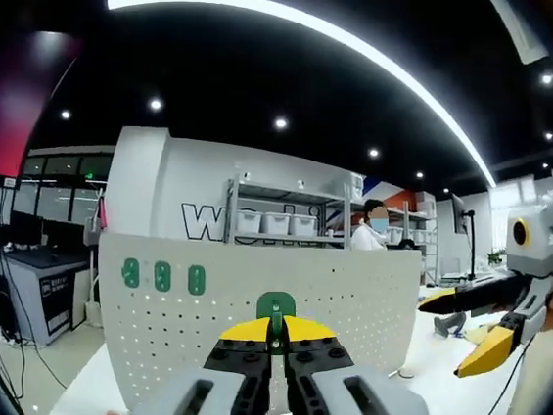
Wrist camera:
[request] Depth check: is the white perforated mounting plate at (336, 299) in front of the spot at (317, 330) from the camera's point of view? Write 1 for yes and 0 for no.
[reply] 0
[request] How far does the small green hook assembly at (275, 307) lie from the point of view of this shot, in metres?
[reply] ~0.12 m
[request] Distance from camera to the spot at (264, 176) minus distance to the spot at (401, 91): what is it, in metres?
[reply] ~1.05 m
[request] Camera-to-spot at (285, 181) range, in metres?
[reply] ~3.11 m
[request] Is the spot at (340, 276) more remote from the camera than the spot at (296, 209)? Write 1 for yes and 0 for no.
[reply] 0
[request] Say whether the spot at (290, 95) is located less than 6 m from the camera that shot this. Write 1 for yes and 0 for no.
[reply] 1
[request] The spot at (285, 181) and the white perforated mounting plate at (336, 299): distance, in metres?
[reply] ~2.83 m
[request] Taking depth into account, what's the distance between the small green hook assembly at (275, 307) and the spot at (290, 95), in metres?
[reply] ~2.60 m
